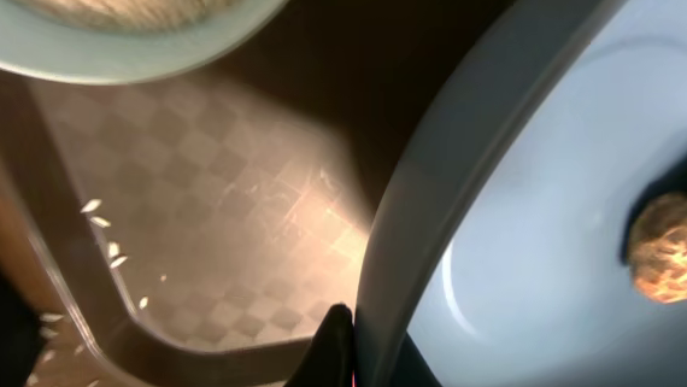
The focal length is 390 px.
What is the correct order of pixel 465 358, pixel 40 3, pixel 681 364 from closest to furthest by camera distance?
pixel 40 3 → pixel 465 358 → pixel 681 364

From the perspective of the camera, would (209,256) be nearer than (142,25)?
No

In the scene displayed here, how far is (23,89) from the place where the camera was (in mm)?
135

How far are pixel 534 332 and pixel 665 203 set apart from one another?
2.75 inches

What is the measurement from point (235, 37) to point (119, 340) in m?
0.146

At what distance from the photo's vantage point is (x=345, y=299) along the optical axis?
0.612ft

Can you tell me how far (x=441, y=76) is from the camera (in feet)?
0.485

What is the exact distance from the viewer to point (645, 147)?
0.435 feet

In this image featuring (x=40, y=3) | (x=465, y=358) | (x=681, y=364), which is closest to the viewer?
(x=40, y=3)

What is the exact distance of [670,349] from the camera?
16.2 cm

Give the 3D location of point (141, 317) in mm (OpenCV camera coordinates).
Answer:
(-90, 55, 179)

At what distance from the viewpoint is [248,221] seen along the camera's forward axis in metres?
0.165

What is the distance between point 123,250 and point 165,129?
0.056 metres

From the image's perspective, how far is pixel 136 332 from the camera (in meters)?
0.182

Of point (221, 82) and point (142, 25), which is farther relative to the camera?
point (221, 82)

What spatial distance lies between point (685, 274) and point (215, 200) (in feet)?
0.580

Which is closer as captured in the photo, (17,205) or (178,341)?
(17,205)

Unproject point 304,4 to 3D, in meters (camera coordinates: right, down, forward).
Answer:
(-0.013, -0.065, 0.133)

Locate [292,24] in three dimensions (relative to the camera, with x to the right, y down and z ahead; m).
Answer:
(-0.018, -0.059, 0.135)

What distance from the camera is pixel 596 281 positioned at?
0.160 m

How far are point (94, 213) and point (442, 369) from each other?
5.59 inches

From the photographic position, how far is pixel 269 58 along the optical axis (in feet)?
0.457

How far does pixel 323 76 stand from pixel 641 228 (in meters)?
0.134
